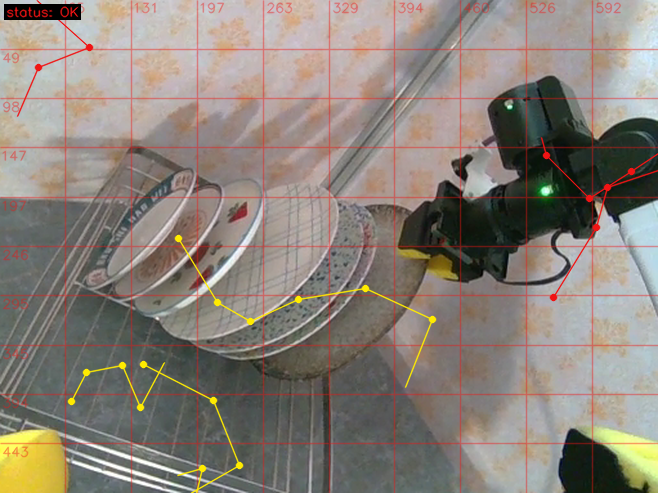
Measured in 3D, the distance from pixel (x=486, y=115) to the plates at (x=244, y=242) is 0.471m.
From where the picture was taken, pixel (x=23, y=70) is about 0.513m away.
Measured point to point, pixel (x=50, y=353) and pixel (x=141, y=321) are 0.115m apart.
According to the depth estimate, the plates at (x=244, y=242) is 0.516m from the camera.
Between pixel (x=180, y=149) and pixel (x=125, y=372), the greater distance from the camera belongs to pixel (x=180, y=149).
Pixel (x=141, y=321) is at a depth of 0.606m.
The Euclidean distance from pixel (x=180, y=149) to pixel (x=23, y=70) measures 0.234m.
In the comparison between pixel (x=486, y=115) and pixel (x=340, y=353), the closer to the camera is pixel (x=340, y=353).
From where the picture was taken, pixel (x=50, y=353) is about 0.511m away.
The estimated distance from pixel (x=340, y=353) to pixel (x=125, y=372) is 0.241m.
